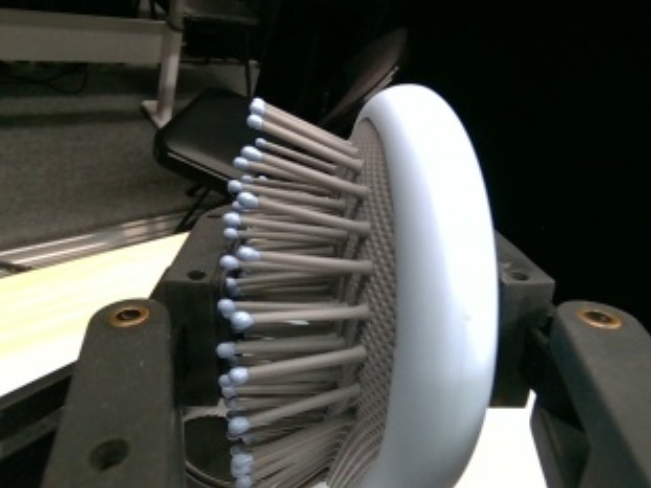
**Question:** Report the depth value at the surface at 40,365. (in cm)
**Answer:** I'd say 33.4 cm.

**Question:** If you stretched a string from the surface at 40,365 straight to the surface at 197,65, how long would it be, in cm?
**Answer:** They're about 223.3 cm apart.

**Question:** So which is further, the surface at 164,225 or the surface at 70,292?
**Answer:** The more distant is the surface at 164,225.

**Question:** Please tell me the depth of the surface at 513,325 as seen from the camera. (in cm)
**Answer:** 8.5 cm, roughly.

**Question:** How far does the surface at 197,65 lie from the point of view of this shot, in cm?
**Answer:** 228.3 cm.

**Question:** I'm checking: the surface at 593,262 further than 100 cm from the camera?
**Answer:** No.

